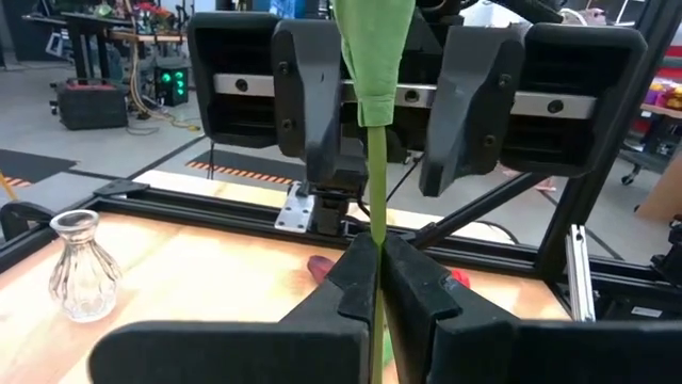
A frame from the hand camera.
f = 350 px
[request] Alignment to the leaf seen at (372, 48), two components please: lateral and vertical.
A) 0.3 cm left, then 6.1 cm up B) 0.3 cm left, then 6.1 cm down
[reply] A)
[request] Distance of the leaf seen at (372, 48) from the lens?
A) 16.4 cm B) 8.9 cm C) 4.8 cm
[reply] B)
